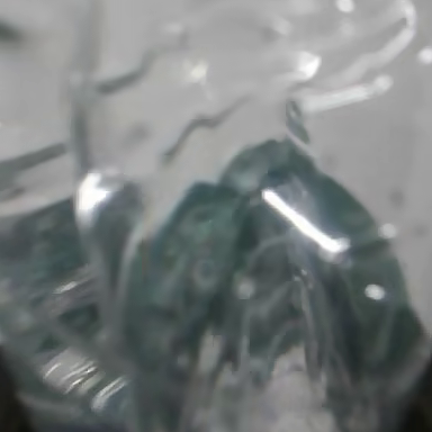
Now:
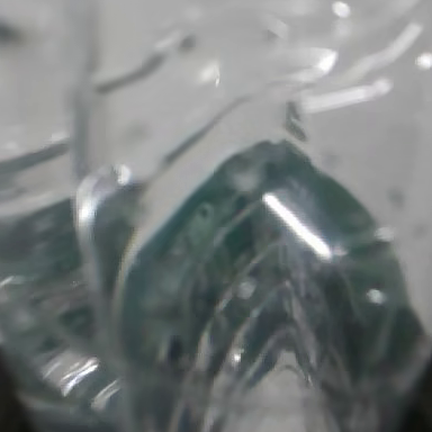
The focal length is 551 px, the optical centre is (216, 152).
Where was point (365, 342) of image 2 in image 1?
on the gripper
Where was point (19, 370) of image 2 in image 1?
on the gripper
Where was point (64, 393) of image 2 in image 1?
on the gripper
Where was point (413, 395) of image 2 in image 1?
on the gripper
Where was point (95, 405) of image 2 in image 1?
on the gripper
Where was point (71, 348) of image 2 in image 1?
on the gripper
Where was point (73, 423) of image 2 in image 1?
on the gripper
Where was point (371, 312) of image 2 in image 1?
on the gripper
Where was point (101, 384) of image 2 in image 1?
on the gripper
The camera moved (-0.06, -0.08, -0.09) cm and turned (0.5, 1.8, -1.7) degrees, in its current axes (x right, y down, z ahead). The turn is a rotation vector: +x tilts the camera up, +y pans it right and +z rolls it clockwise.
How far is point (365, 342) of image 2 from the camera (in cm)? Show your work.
Same point in image 1: it moves with the camera, so can't triangulate
Depth by eye ≈ 8.5 cm
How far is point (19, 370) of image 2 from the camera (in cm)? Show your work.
Same point in image 1: it moves with the camera, so can't triangulate
Depth by eye ≈ 7.4 cm
